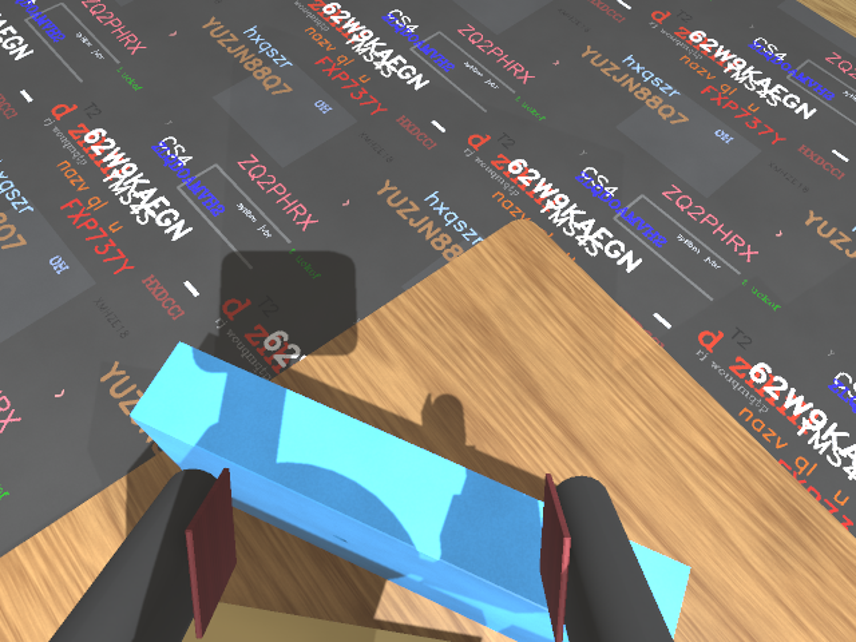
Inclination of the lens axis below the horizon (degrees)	62 deg
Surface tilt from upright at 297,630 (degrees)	50 deg
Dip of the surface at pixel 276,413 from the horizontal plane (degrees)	0 deg
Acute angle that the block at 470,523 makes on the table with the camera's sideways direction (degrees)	24 deg
